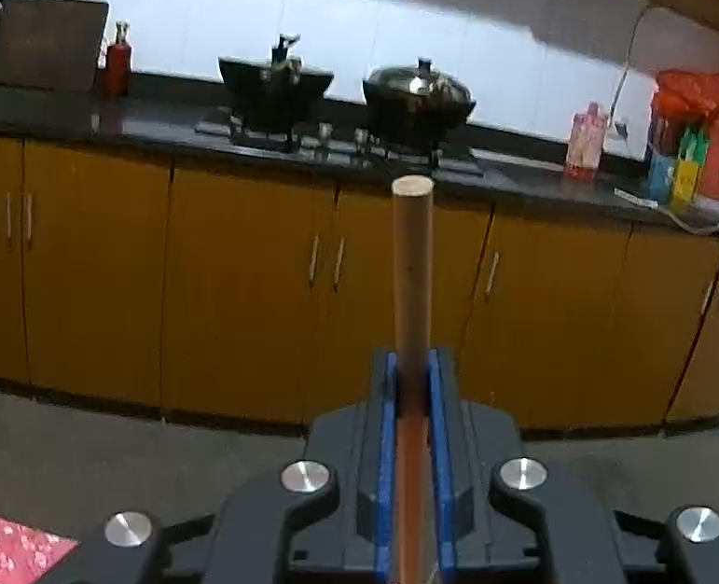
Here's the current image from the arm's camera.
### Which lies at a shorter distance from the camera: the surface at (630,574) or the surface at (4,258)? Use a full sentence.
Between the surface at (630,574) and the surface at (4,258), the one more in the foreground is the surface at (630,574).

### Camera-wise, the surface at (280,118) or the surface at (611,528), which is closer? Use a full sentence.
Of the surface at (280,118) and the surface at (611,528), the shallower in depth is the surface at (611,528).

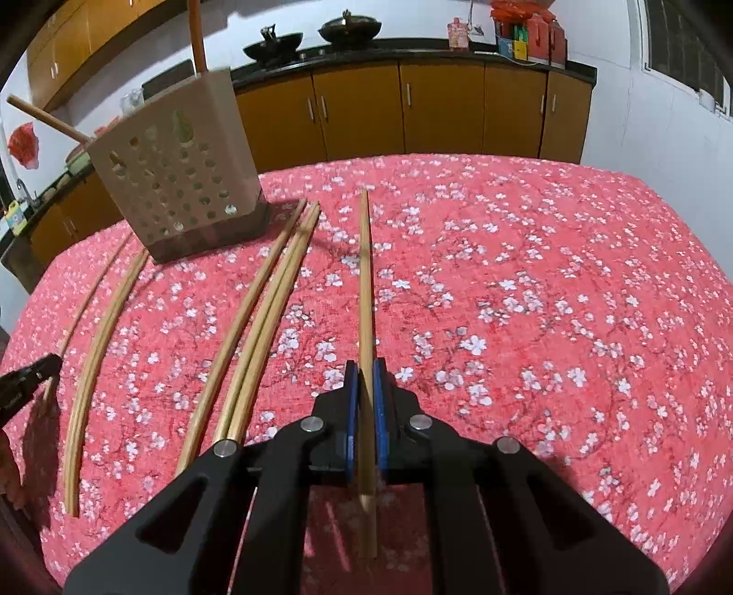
### Which lies at a shorter distance from the camera: the surface at (470,191) or the surface at (476,458)? Use a full sentence.
Between the surface at (470,191) and the surface at (476,458), the one more in the foreground is the surface at (476,458).

### Camera-wise, the surface at (179,262) or the surface at (509,430), which is closer? Use a full sentence.
Of the surface at (179,262) and the surface at (509,430), the shallower in depth is the surface at (509,430).

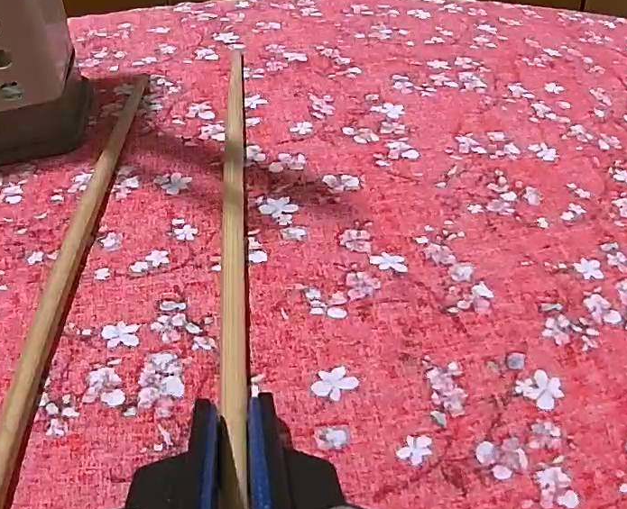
### Which lies at a shorter distance from the camera: the surface at (142,53) or the surface at (368,314)? Use a full sentence.
Between the surface at (142,53) and the surface at (368,314), the one more in the foreground is the surface at (368,314).

### Camera-wise, the surface at (262,75) or the surface at (506,377), which is closer? Use a full sentence.
Of the surface at (262,75) and the surface at (506,377), the shallower in depth is the surface at (506,377).

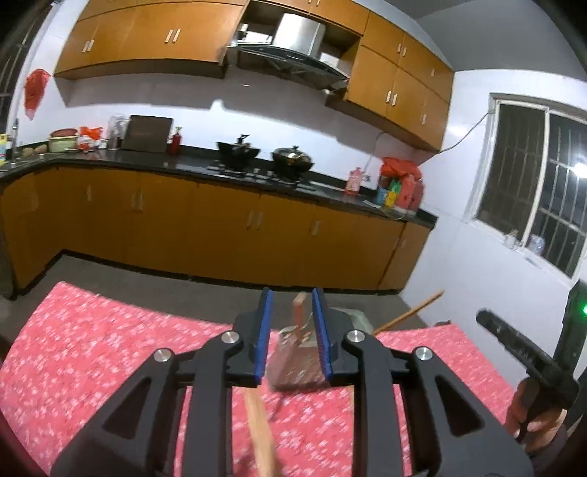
### Which lies at a shorter distance from the camera: the surface at (272,415) or the surface at (222,172)? Use a full sentence.
Between the surface at (272,415) and the surface at (222,172), the one more in the foreground is the surface at (272,415).

### Camera-wise, the surface at (303,270) or the surface at (220,209), which is closer? Use a full sentence.
Of the surface at (303,270) and the surface at (220,209), the shallower in depth is the surface at (220,209).

